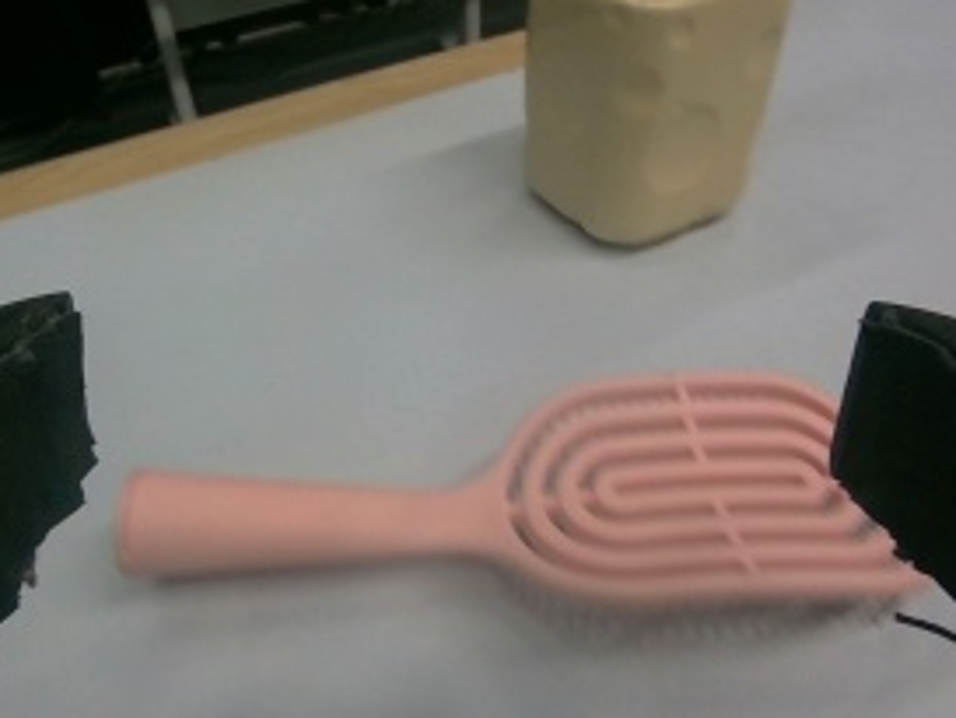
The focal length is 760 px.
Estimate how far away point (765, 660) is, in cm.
20.1
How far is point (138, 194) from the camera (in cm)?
41.2
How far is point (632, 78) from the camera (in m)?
0.284
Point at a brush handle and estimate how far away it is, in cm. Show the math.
Pixel: (201, 523)
Edge pixels: (117, 521), (473, 541)
Size in the image = √((473 − 117)² + (541 − 521)²) = 357 px
Real size ≈ 9.9 cm
Depth = focal length × real size / size in the image = 760 × 9.9 / 357 = 21.1 cm
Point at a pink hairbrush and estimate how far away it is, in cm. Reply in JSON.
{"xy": [660, 499], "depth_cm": 20.3}
